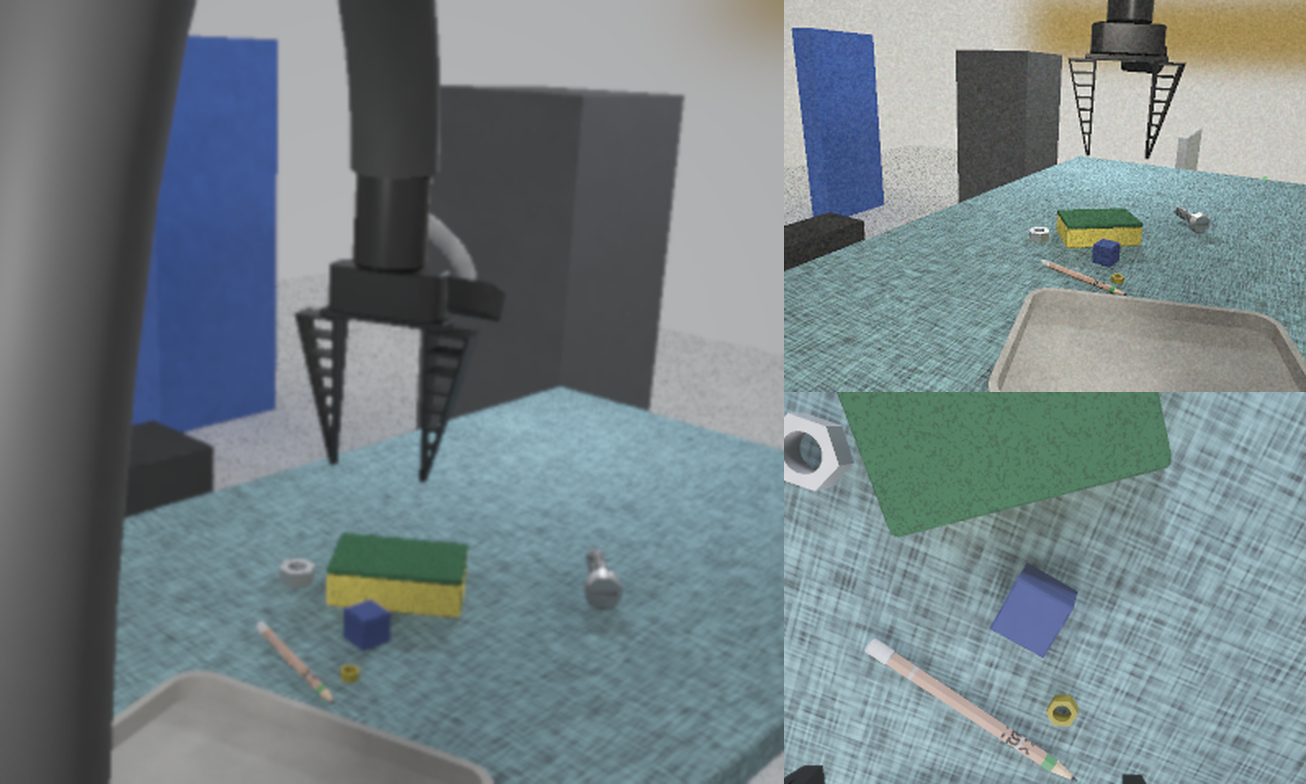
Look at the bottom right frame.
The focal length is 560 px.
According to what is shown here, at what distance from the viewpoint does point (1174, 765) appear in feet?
0.869

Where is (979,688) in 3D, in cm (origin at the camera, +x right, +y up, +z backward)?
(-3.1, -4.7, -26.5)

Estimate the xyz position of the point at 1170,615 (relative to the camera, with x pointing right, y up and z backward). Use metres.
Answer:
(0.055, -0.012, -0.243)

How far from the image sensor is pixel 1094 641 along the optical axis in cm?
25.1

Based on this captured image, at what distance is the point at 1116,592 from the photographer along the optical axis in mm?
243

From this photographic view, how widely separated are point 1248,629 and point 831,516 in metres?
0.187

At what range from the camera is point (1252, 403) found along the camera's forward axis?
214 millimetres

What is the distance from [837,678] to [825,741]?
0.119 feet

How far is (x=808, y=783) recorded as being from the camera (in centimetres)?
11.8

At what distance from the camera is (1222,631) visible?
0.242 m

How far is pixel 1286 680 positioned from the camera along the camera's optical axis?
245 millimetres

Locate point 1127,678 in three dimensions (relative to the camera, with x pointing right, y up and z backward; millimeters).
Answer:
(38, -42, -254)

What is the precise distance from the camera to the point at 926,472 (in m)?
0.205

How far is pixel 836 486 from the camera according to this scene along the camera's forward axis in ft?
0.806
